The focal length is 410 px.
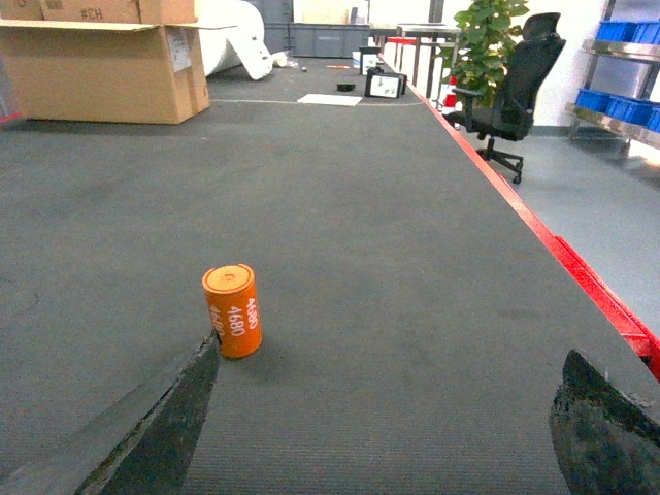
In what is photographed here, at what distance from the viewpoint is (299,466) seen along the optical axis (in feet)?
1.029

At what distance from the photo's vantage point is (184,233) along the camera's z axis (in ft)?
2.028

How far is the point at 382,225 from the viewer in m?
0.656

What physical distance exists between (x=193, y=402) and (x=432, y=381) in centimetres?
32.7

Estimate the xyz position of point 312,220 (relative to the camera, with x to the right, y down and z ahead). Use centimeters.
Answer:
(-4.0, -5.9, 66.8)

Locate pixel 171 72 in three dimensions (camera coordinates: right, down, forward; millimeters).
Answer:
(-443, -493, 1102)

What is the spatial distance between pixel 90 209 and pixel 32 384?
1.282 feet

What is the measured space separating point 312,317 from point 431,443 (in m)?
0.181

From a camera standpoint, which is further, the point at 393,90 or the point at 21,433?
the point at 393,90

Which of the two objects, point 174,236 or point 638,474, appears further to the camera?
point 174,236

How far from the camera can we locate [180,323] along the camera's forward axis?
44.2cm

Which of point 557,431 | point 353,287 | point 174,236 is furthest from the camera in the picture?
point 174,236

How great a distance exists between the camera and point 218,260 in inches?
21.74

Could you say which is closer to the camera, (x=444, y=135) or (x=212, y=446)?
(x=212, y=446)

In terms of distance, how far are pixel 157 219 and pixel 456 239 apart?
18.42 inches

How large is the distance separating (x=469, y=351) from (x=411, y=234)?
0.253m

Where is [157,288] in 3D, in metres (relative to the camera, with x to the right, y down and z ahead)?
(-0.216, 0.038, 0.496)

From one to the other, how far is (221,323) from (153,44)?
38.92 inches

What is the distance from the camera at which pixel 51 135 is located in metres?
1.055

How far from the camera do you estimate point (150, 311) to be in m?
0.457

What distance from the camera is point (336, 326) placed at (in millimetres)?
442

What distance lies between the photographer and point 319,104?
1455mm

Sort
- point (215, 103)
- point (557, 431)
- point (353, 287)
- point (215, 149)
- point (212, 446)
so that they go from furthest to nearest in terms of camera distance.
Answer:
point (215, 103) → point (215, 149) → point (353, 287) → point (212, 446) → point (557, 431)
